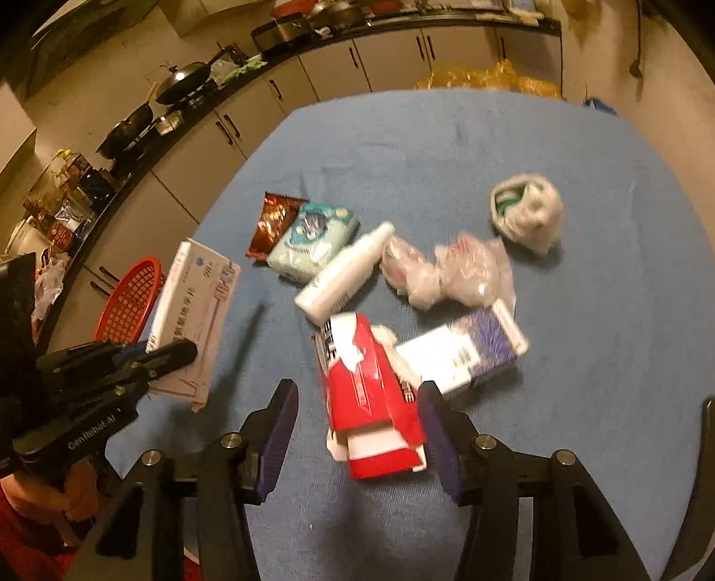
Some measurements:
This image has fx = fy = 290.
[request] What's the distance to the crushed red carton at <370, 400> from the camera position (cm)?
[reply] 12.9 cm.
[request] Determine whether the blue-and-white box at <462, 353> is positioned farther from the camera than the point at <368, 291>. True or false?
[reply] false
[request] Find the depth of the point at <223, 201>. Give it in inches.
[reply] Roughly 14.8 in.
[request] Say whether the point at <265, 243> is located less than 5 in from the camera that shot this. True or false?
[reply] false
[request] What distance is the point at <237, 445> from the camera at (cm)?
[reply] Depth: 6.9 cm.
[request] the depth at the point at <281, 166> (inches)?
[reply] Depth: 14.8 in.
